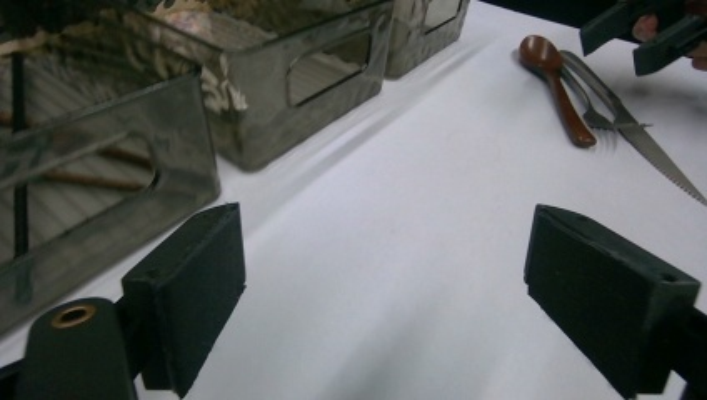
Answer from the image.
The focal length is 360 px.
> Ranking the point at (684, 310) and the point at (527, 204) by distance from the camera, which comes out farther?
The point at (527, 204)
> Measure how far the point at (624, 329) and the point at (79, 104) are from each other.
~12.6 inches
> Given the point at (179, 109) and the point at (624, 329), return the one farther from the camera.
The point at (179, 109)
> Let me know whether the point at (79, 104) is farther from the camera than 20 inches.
No
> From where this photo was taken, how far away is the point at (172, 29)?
~7.2 inches
